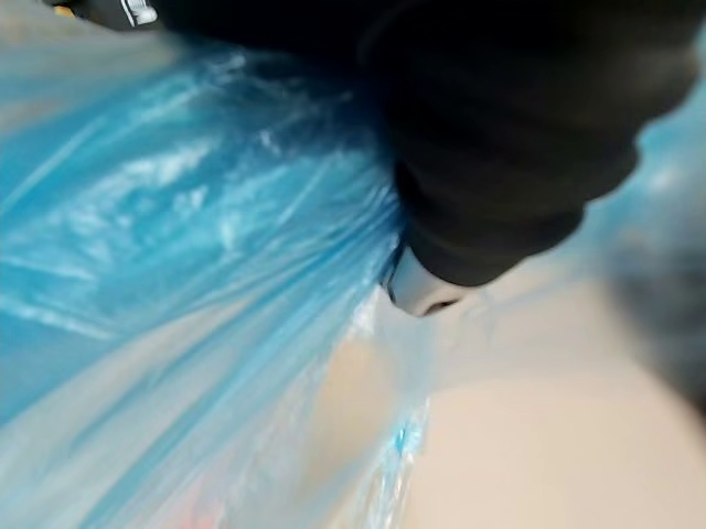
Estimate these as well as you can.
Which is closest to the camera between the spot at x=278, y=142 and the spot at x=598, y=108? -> the spot at x=278, y=142
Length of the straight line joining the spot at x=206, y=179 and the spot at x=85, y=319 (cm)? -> about 5.9 cm
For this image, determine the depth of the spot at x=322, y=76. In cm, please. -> about 9.3 cm
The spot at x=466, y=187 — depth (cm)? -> about 11.2 cm
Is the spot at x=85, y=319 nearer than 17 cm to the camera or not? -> yep
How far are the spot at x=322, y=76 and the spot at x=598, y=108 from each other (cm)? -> about 10.0 cm
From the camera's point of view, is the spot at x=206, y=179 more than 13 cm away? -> nope
